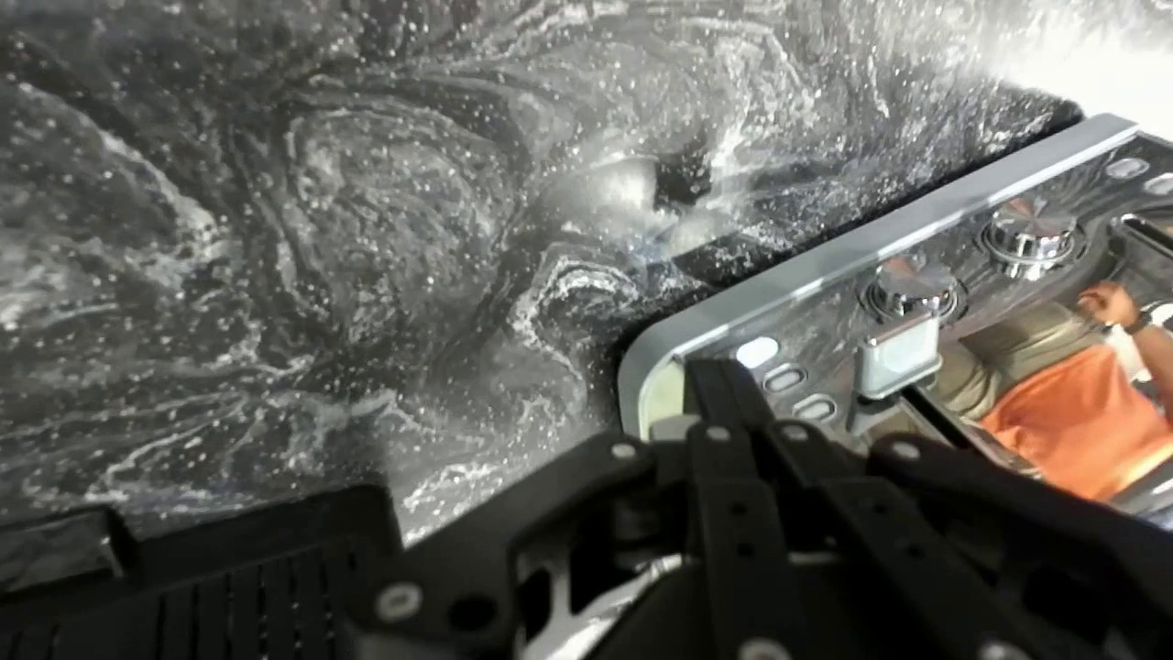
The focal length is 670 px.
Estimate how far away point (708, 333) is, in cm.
26.2
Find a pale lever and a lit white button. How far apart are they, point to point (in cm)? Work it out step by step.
Pale lever: at (902, 357), depth ≈ 22.1 cm
Lit white button: at (757, 352), depth ≈ 25.2 cm
Gap in the image plane ≈ 4.0 cm
Depth gap = 25.2 - 22.1 = 3.1 cm
Total distance = sqrt(gap in the image plane^2 + depth gap^2) = sqrt(4.0^2 + 3.1^2) = 5.1 cm
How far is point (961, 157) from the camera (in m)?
0.304
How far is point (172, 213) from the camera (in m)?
0.187
